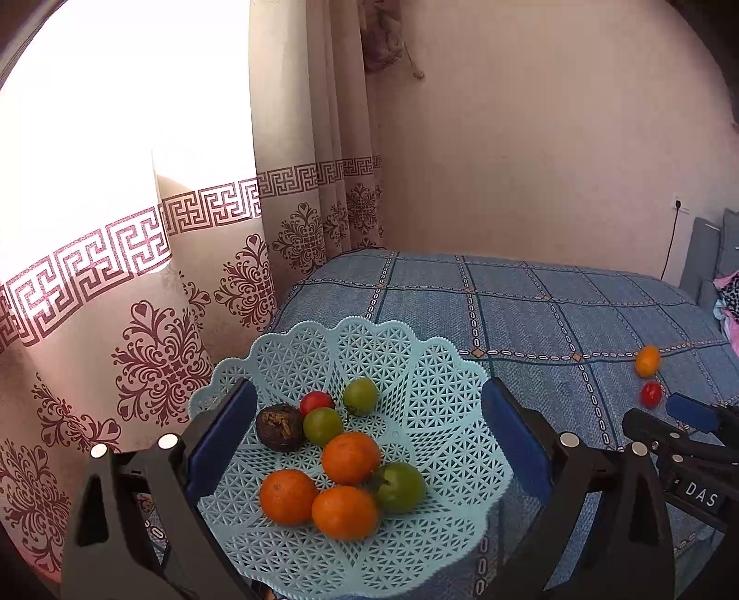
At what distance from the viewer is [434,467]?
171mm

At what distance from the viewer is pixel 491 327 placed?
0.31 m

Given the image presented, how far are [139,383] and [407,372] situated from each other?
24.0cm

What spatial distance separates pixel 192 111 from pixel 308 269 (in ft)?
1.17

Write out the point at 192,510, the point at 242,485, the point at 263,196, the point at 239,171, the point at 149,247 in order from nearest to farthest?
1. the point at 192,510
2. the point at 242,485
3. the point at 149,247
4. the point at 239,171
5. the point at 263,196

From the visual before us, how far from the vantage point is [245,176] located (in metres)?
0.29

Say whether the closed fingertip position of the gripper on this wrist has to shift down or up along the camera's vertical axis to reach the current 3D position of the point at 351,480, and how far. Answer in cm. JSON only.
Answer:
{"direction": "down", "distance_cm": 7.4}

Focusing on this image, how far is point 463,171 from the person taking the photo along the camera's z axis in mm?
954

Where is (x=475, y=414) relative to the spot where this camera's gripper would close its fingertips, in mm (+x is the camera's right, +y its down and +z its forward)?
(75, 42, 46)

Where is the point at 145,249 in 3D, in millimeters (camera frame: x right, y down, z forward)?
(-174, -42, 171)

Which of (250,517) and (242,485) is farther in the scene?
(242,485)

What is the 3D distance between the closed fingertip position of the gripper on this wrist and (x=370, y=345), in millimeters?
115

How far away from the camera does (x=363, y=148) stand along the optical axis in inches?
26.46

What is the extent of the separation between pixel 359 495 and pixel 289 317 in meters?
0.25

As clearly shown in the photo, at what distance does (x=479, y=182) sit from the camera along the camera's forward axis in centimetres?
95.9

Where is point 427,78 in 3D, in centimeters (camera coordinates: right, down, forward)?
(22.9, -83.8, 79.9)

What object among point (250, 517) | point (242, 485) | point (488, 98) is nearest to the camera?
point (250, 517)

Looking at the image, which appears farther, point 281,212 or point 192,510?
point 281,212

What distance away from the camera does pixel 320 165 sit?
0.52 m

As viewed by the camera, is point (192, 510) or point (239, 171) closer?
point (192, 510)

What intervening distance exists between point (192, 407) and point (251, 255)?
0.21 m

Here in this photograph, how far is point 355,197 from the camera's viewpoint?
72.8cm

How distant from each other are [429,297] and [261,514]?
0.31m

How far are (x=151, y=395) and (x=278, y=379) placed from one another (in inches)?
5.10

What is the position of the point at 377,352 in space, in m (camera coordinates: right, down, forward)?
(0.009, 0.043, 0.244)

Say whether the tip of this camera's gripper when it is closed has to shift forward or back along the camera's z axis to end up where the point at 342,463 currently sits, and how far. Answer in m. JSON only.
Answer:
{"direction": "forward", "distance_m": 0.023}

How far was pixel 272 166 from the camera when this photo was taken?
43.5 centimetres
